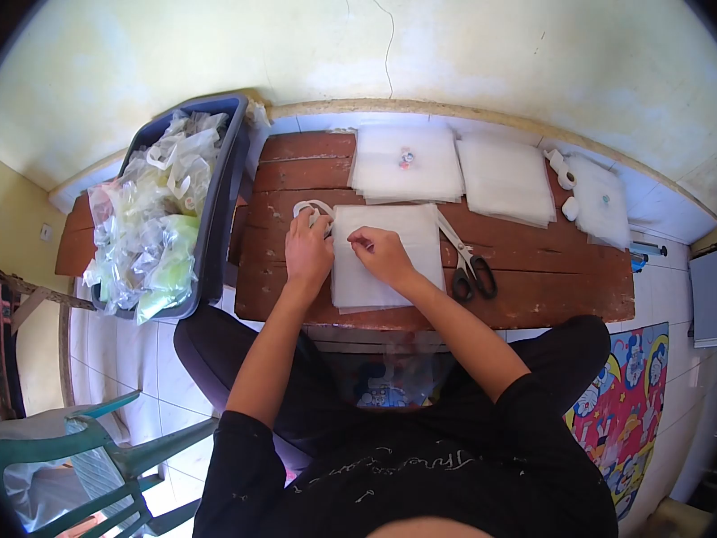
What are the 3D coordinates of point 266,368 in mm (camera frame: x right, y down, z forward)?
(-123, 130, 334)

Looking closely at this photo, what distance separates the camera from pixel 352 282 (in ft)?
1.650

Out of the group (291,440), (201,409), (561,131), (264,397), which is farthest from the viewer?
(201,409)

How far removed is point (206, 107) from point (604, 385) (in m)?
1.528

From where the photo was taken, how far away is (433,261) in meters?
0.504

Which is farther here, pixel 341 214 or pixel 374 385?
pixel 374 385

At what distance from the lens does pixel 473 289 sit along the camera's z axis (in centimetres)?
48.0

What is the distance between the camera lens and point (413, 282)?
412 mm

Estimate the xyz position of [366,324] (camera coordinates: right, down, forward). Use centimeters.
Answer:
(1.4, 9.9, 49.1)

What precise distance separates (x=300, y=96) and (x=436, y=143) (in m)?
0.331

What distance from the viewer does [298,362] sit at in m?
0.657

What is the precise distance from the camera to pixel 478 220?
1.673 feet

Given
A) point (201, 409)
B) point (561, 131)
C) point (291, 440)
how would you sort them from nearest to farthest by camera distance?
point (291, 440), point (561, 131), point (201, 409)

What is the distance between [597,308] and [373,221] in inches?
22.17

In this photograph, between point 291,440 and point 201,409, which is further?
point 201,409

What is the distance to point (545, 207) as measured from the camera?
498 mm

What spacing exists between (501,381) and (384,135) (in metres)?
0.526

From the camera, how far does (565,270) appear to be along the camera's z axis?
1.571 ft

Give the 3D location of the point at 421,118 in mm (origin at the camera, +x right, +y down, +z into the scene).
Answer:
(143, -346, 553)

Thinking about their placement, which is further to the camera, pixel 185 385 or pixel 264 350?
pixel 185 385

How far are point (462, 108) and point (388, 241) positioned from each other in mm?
392

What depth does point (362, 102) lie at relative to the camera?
538 millimetres

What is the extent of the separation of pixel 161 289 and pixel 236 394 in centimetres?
19.8
